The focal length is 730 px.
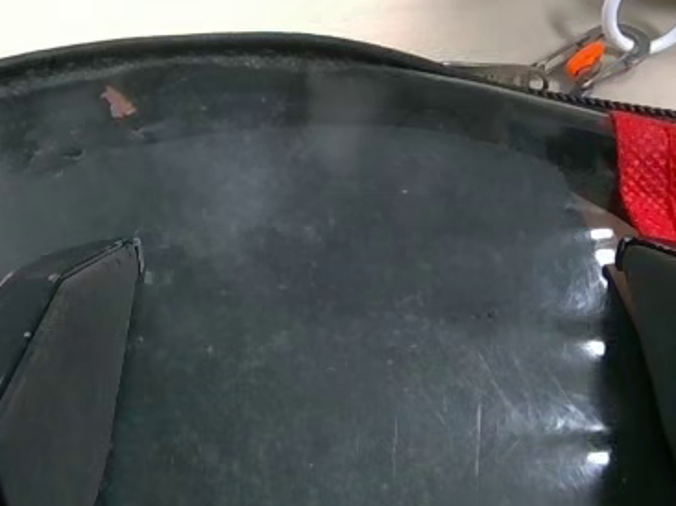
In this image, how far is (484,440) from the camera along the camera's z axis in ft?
0.309

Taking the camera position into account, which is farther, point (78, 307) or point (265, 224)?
point (265, 224)

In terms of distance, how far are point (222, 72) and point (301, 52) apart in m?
0.014

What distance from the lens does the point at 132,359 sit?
10.0cm

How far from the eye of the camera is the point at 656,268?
3.82 inches

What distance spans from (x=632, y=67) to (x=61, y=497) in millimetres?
126

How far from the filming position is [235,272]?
0.348ft

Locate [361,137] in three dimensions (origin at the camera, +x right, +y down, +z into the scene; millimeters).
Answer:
(4, -19, 117)

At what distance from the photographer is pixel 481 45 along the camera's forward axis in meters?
0.155

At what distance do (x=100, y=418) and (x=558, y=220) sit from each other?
0.230 feet

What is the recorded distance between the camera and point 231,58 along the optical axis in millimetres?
120

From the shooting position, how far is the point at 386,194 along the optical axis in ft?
0.369

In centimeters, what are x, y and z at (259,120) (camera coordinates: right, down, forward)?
(-1.3, -2.2, 11.8)

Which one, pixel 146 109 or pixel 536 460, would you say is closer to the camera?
pixel 536 460

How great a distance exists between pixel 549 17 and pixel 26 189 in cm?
11.5

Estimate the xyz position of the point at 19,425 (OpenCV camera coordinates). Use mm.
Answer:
(-28, 15, 63)

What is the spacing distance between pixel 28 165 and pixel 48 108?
11 millimetres

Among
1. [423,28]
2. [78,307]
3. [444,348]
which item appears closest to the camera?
[78,307]

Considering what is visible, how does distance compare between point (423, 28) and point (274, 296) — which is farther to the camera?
point (423, 28)

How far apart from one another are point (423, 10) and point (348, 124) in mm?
60

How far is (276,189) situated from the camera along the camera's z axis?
113 mm

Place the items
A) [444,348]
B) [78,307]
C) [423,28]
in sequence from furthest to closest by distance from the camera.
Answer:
[423,28] > [444,348] > [78,307]

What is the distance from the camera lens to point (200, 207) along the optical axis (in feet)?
0.365
